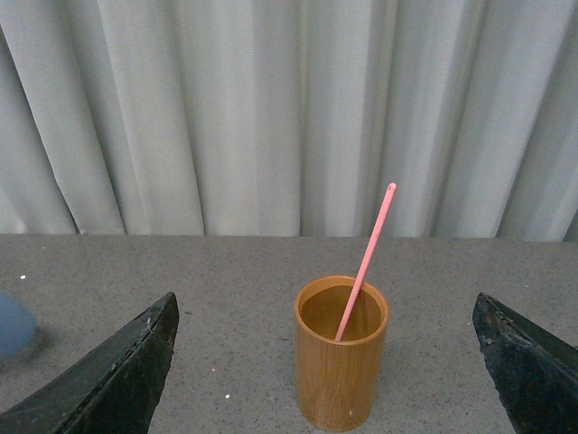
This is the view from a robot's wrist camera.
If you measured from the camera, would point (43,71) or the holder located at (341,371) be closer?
holder located at (341,371)
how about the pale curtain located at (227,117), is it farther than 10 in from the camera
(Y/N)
Y
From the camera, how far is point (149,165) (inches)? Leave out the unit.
22.2
